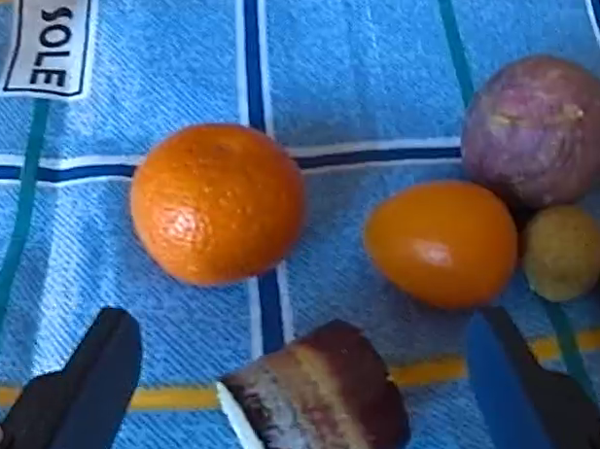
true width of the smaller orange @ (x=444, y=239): 40 mm.
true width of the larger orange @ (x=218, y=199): 45 mm.
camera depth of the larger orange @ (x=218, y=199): 143 mm.
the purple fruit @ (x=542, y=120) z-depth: 150 mm.
